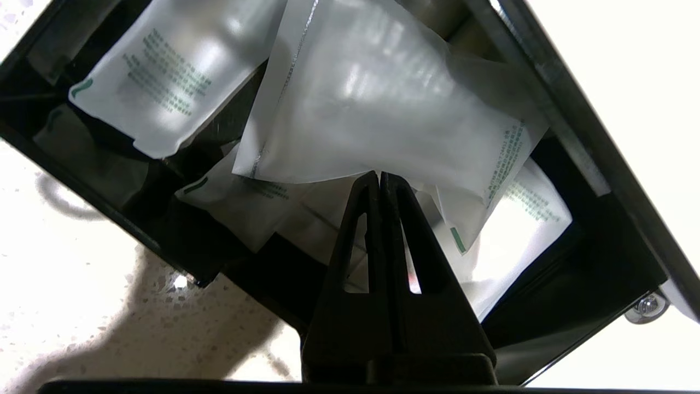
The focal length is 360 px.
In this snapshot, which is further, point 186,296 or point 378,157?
point 186,296

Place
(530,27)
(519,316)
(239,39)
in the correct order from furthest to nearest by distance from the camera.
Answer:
1. (519,316)
2. (239,39)
3. (530,27)

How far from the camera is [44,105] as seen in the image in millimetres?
110

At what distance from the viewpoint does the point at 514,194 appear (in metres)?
0.131

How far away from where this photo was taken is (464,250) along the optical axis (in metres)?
0.138

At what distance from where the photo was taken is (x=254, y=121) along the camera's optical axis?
0.128 m

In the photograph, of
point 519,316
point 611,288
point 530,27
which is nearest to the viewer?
point 530,27

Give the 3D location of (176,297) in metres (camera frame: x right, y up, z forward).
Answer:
(-0.085, -0.047, 0.176)

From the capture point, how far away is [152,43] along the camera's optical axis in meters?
0.113

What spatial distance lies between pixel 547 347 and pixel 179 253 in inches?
5.87

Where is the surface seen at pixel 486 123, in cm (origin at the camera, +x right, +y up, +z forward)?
(4.7, 2.7, 12.2)

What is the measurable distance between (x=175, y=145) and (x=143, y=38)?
36 millimetres

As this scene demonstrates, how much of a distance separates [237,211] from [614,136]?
12.7 cm

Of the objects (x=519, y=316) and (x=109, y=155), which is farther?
(x=519, y=316)

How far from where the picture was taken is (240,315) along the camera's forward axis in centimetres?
18.3

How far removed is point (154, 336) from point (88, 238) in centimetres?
5.9

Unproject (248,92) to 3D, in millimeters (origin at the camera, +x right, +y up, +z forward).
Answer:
(-39, 42, 137)

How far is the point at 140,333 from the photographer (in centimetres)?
18.0

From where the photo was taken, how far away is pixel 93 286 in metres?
0.169

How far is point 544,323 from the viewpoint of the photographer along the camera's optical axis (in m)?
0.156

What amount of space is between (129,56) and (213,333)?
0.135 metres

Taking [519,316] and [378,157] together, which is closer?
[378,157]

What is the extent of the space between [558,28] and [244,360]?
198 mm
